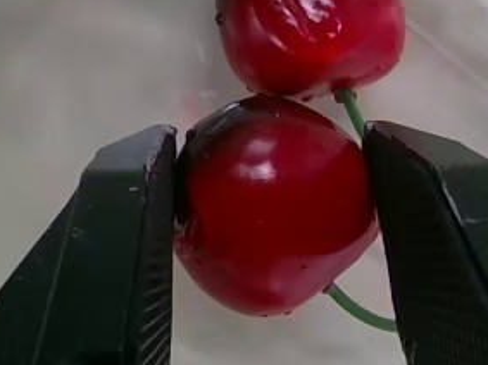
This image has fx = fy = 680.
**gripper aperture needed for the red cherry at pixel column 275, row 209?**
1.2 in

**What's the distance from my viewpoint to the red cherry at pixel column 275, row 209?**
3.6 in

